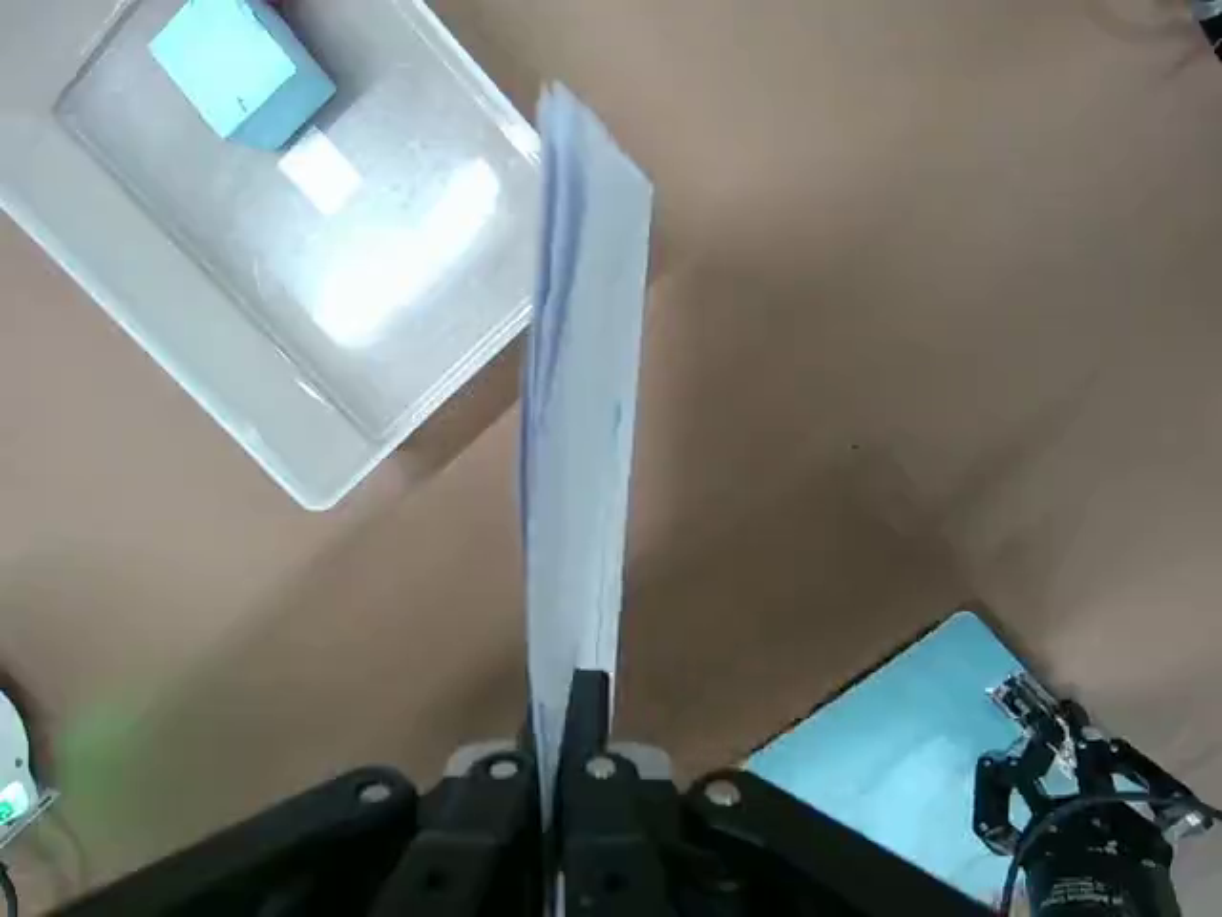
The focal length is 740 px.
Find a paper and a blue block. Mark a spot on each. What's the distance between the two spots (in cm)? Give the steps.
Paper: at (583, 352), depth ≈ 14.4 cm
Blue block: at (252, 81), depth ≈ 40.7 cm
Gap in the image plane ≈ 27.4 cm
Depth gap = 40.7 - 14.4 = 26.3 cm
Distance = √(gap in the image plane² + depth gap²) = √(27.4² + 26.3²) = 38.0 cm
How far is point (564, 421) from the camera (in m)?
0.14
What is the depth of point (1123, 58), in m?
0.43
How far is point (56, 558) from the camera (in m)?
0.57
